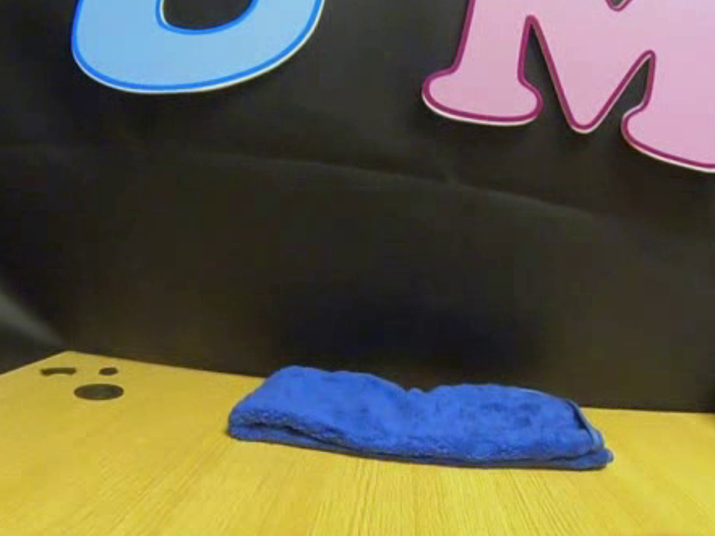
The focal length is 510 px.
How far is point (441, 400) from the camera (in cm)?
52.3
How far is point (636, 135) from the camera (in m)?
0.454
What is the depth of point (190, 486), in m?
0.311
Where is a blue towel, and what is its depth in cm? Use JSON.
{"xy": [349, 412], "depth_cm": 45.8}
